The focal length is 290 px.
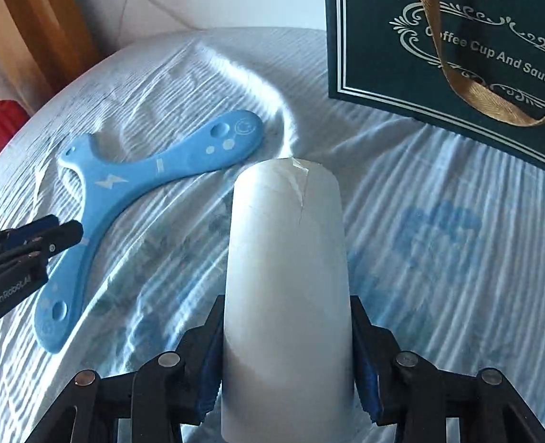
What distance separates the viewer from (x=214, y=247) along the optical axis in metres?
0.194

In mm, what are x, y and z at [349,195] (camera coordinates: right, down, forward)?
(53, -18, 198)

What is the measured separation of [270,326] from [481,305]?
14.4 cm

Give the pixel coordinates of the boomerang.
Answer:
[112, 205]

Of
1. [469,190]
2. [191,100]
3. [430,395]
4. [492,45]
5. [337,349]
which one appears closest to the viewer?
[430,395]

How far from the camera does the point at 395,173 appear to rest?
0.203m

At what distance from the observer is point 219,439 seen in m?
0.133

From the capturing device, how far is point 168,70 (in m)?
0.351

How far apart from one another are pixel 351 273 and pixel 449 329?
71 millimetres

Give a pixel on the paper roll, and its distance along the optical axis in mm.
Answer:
(286, 306), 90 mm

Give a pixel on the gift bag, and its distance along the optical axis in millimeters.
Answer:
(484,43), 136 millimeters

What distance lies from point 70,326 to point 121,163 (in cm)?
15.6

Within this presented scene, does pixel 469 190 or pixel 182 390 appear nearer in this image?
pixel 182 390

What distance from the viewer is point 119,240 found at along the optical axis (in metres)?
0.210

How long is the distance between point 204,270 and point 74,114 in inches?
14.34

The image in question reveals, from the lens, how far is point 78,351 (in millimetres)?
166

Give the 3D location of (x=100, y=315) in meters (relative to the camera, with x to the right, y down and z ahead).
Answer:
(-0.125, 0.067, 0.179)

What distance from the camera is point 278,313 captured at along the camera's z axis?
0.293ft

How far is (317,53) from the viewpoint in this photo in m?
0.313

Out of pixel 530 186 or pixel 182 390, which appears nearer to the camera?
pixel 182 390
